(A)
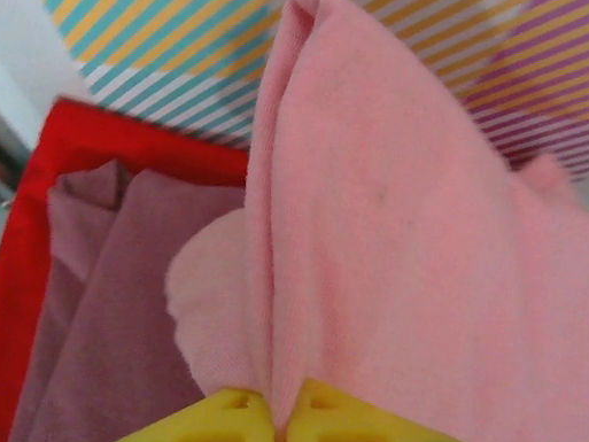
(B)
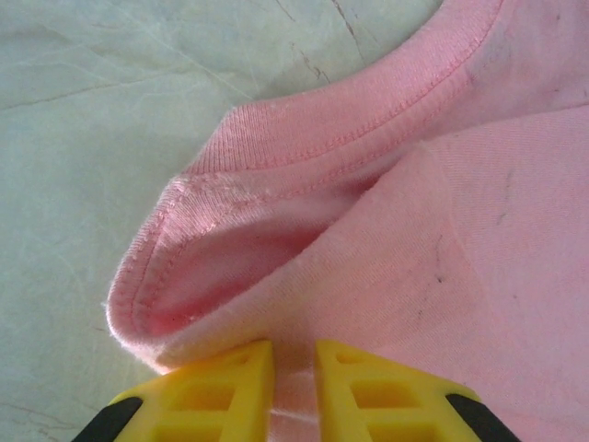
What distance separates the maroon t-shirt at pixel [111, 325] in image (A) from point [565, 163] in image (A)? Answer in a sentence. The estimated distance from point [565, 163] in image (A) to the maroon t-shirt at pixel [111, 325] in image (A) is 241mm.
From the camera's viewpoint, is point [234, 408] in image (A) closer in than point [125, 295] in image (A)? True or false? true
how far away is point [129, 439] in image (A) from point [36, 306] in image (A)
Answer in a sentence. Point [36, 306] in image (A) and point [129, 439] in image (A) sit about 173mm from each other.
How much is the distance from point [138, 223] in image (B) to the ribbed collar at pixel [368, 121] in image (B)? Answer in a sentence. The real-world distance between point [138, 223] in image (B) and the ribbed collar at pixel [368, 121] in image (B) is approximately 65mm.
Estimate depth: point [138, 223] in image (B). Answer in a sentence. Along the camera's viewing axis, point [138, 223] in image (B) is 81mm out.
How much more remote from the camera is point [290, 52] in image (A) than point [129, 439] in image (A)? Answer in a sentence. Point [290, 52] in image (A) is farther from the camera than point [129, 439] in image (A) by 33mm.
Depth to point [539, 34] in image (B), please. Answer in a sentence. From the look of it, point [539, 34] in image (B) is 122mm from the camera.
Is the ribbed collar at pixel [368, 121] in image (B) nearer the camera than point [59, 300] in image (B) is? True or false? false
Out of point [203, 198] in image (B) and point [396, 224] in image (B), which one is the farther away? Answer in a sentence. Of point [203, 198] in image (B) and point [396, 224] in image (B), the camera is farther from point [396, 224] in image (B).
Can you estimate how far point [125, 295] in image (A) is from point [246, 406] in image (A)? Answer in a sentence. As the crow flies, point [246, 406] in image (A) to point [125, 295] in image (A) is 143mm.
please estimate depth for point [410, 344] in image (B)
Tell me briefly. Point [410, 344] in image (B) lies at roughly 110mm from the camera.
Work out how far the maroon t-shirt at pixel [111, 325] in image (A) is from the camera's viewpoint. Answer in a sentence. Measured from the camera, the maroon t-shirt at pixel [111, 325] in image (A) is 198mm away.
